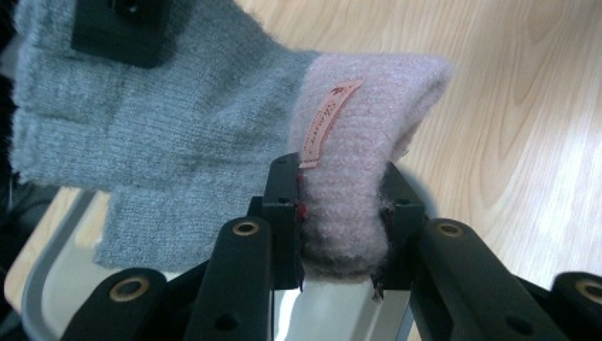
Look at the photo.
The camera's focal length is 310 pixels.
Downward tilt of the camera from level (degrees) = 60
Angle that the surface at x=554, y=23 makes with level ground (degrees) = 0
